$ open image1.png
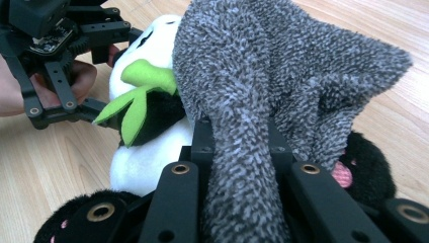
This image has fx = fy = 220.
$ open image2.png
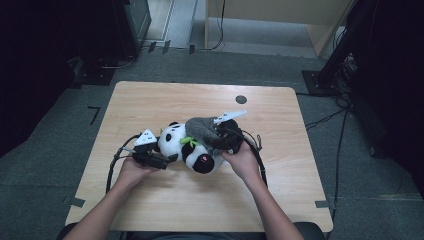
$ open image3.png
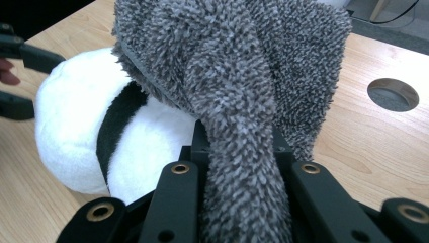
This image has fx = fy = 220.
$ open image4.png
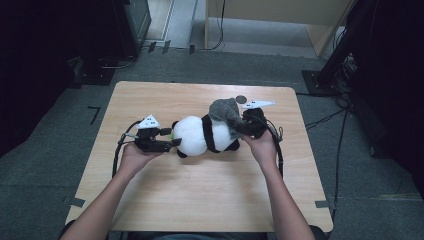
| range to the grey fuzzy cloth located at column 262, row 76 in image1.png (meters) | 0.095 |
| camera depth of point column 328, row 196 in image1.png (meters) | 0.059 |
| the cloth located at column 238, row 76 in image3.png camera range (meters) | 0.082 |
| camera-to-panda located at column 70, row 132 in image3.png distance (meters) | 0.137 |
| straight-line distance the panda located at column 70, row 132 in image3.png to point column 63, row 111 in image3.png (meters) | 0.019 |
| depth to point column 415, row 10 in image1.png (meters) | 0.261 |
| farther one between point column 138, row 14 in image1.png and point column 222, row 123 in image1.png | point column 138, row 14 in image1.png |
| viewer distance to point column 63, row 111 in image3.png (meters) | 0.146 |
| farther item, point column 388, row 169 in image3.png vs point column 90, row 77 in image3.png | point column 388, row 169 in image3.png |
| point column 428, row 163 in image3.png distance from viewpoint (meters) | 0.204 |
